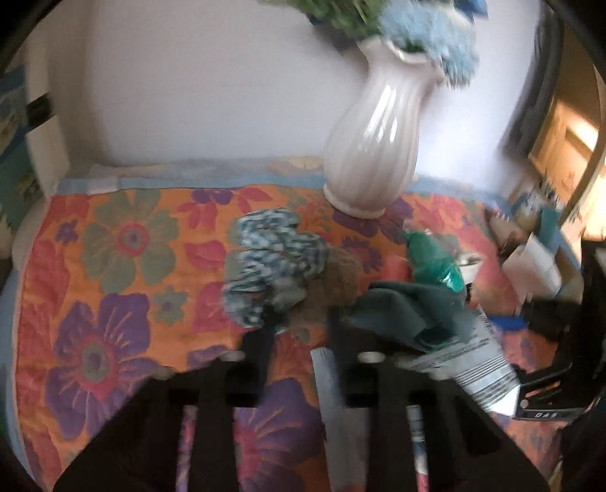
depth of the blue-and-white patterned cloth located at <273, 260> relative to the green shiny packet located at <435, 260>, how much more
Measure in centimeters.
Answer: 3.0
depth of pixel <427, 145> relative to the white ribbed vase located at <374, 144>, how much more
Measure in centimeters.
Answer: 15.4
depth of the floral quilt located at <113, 273> relative to pixel <392, 337>, how much more
Measure in centimeters.
Answer: 2.2
depth of pixel <356, 112> relative to the dark teal cloth located at <409, 314>, how much more
Measure in centimeters.
Answer: 6.1
depth of pixel <419, 88> relative to the grey-and-white pouch located at <481, 363>, how much more
Measure in centimeters.
Answer: 5.2
From this vantage point, how far off is pixel <139, 294>? Measure in centimeters.
Answer: 12.8
I need the actual distance from the white ribbed vase located at <374, 144> to the blue-and-white patterned cloth located at <273, 260>, not the on-screen one. Measure in centimeters.
Answer: 12.3
closer to camera: pixel <205, 207> or pixel <187, 346>?
Answer: pixel <187, 346>
